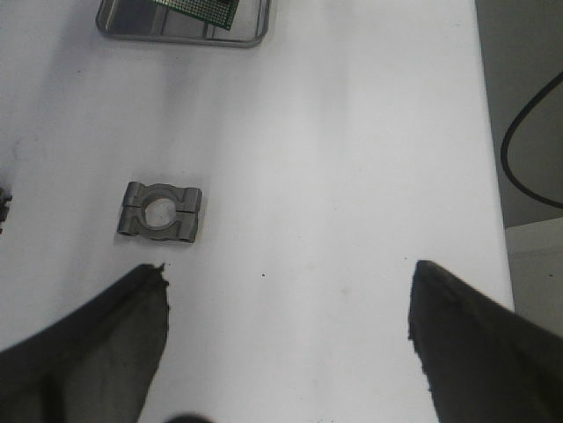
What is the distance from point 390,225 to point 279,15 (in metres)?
0.201

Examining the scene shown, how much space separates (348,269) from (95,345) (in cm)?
22.7

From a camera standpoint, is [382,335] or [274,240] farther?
[274,240]

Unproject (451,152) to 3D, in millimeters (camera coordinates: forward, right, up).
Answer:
(323, 126, 31)

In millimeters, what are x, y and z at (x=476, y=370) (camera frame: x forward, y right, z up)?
(82, 36, -33)

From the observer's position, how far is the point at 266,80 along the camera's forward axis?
0.348 metres

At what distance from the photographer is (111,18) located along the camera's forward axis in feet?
1.165

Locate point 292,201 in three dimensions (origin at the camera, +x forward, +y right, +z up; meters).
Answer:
(0.307, 0.007, -0.005)

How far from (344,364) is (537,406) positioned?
21.9cm

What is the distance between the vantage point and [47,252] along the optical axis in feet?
0.939

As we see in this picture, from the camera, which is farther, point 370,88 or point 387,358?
point 370,88

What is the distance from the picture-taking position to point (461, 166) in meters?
0.319

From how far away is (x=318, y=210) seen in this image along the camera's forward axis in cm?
30.5

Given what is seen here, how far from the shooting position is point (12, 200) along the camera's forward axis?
0.974 feet

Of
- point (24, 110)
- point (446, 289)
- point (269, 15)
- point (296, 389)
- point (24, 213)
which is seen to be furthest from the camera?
point (269, 15)

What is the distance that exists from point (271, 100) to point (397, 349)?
20.0 centimetres

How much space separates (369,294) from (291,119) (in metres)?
0.143

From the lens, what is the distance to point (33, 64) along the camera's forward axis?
33.6 centimetres

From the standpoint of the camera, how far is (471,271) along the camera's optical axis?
29.1cm

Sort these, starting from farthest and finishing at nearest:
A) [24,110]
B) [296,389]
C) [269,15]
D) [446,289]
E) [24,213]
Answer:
[269,15]
[24,110]
[24,213]
[296,389]
[446,289]

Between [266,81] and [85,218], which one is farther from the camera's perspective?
[266,81]

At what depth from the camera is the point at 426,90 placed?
0.343 m

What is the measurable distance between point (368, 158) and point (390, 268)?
0.082m
